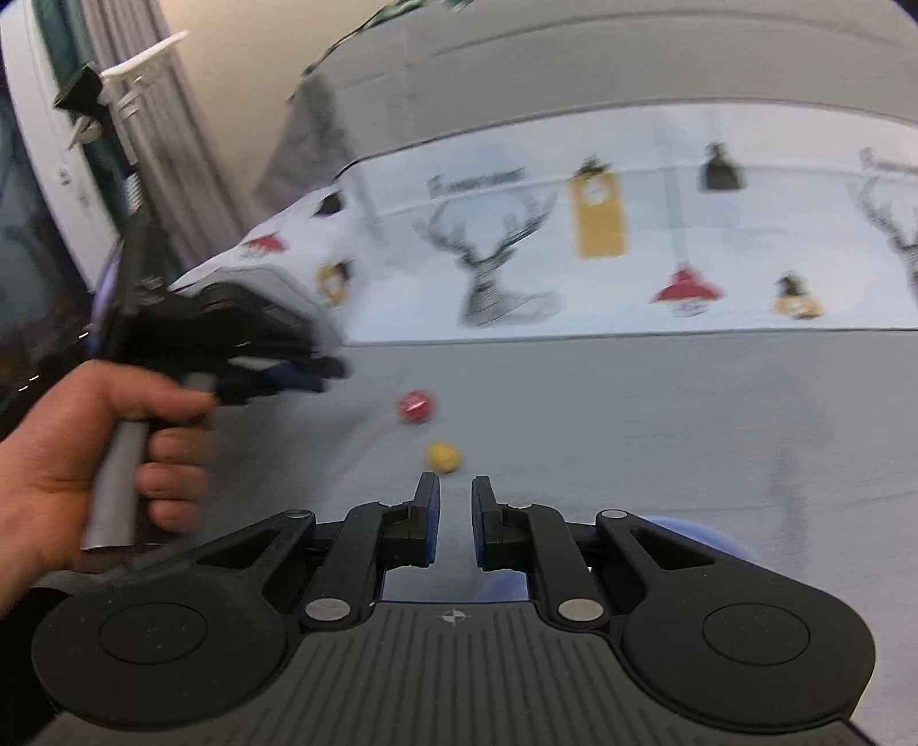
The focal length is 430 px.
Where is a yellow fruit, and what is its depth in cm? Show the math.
Position in the image: (444, 457)
Opposite edges: (426, 458), (463, 458)
Size in the image = 463 − 426 = 37 px
Real size ≈ 3.1 cm
Distance = focal length × real size ÷ size in the image = 430 × 3.1 ÷ 37 = 36.0 cm
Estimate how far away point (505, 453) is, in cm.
36.1
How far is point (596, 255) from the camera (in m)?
0.487
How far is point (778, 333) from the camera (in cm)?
35.1
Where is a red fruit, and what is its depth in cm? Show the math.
Position in the image: (416, 407)
Opposite edges: (397, 406), (432, 406)
Size in the image = 432 − 397 = 35 px
Real size ≈ 3.3 cm
Distance = focal length × real size ÷ size in the image = 430 × 3.3 ÷ 35 = 40.5 cm
